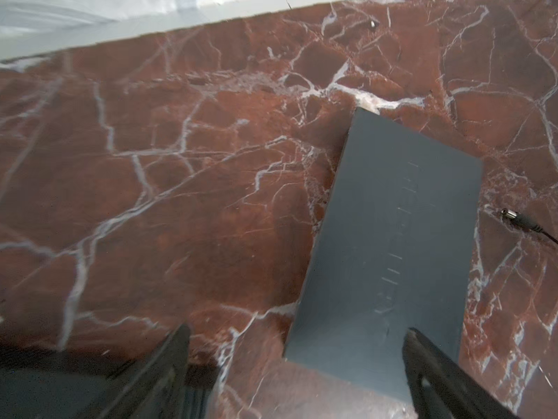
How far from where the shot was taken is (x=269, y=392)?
14.6cm

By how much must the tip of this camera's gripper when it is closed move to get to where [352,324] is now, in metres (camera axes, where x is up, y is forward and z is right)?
(-0.011, 0.040, 0.037)

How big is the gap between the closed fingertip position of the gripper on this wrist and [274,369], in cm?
7.0

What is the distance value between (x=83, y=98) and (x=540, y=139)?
1.264ft

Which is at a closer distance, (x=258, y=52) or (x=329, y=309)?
(x=329, y=309)

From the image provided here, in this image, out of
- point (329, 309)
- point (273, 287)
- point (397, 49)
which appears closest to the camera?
point (329, 309)

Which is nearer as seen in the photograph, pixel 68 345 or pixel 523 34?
pixel 68 345

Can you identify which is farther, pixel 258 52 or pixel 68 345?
pixel 258 52

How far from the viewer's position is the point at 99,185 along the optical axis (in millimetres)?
164

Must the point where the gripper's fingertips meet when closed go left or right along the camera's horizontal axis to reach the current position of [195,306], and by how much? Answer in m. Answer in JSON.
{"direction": "left", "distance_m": 0.058}

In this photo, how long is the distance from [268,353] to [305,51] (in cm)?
22.0

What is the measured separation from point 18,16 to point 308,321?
29.7cm

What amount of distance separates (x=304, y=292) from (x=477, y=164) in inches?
6.01

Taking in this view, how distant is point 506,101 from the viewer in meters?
0.210

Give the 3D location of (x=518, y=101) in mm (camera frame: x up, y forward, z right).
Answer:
(98, 211, 232)

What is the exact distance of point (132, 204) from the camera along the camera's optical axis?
0.163 m

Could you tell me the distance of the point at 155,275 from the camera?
155mm

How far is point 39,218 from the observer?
0.157m

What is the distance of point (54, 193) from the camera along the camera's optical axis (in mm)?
161

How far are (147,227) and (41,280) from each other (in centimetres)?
6.3

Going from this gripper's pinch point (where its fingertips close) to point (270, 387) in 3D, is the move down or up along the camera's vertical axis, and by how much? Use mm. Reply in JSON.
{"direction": "down", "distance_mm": 53}

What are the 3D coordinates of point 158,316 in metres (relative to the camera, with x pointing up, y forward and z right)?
(-0.061, 0.150, -0.073)

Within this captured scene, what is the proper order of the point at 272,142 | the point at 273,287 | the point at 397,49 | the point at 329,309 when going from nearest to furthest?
the point at 329,309 → the point at 273,287 → the point at 272,142 → the point at 397,49

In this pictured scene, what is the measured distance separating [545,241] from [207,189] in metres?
0.278

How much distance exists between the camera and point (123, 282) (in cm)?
15.3

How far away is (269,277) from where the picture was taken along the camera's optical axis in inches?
6.30

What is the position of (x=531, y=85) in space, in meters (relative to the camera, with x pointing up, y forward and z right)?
(0.115, 0.217, 0.252)
